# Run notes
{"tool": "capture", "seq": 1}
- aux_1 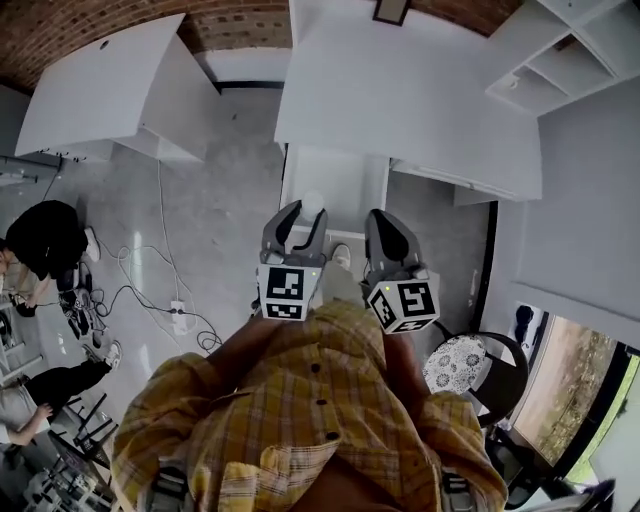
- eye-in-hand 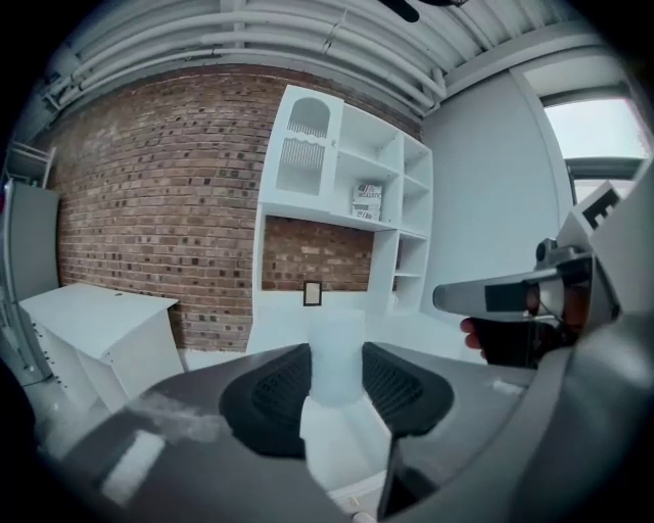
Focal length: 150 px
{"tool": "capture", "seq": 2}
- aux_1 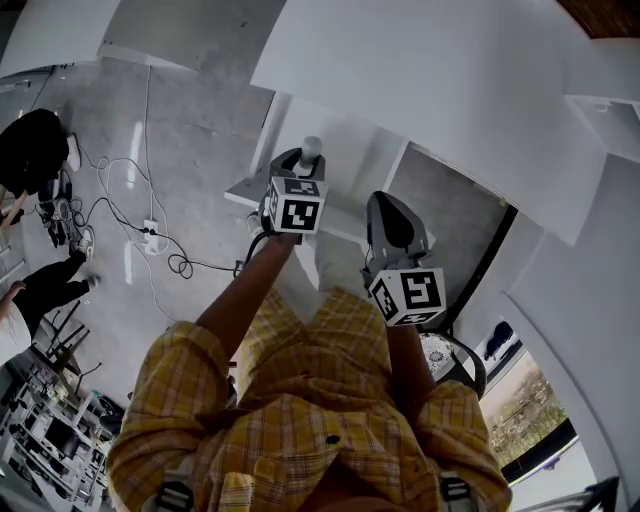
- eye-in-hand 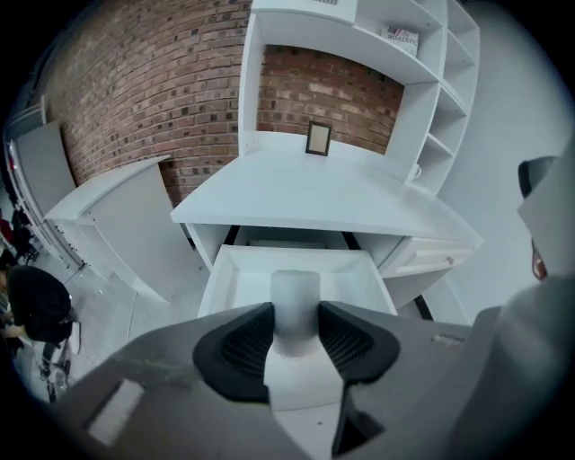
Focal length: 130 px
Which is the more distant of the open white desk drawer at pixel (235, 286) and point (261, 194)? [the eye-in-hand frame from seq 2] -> The open white desk drawer at pixel (235, 286) is more distant.
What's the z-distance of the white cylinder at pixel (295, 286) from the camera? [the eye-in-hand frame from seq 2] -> It's roughly 10.0 cm from the lens.
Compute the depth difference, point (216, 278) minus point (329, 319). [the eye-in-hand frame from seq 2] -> Estimated 13.4 cm.
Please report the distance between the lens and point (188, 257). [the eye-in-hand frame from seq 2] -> Approximately 85.0 cm.
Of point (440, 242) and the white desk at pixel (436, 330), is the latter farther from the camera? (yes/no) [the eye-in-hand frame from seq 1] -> no
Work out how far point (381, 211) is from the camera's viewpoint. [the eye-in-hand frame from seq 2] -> The depth is 21.5 cm.
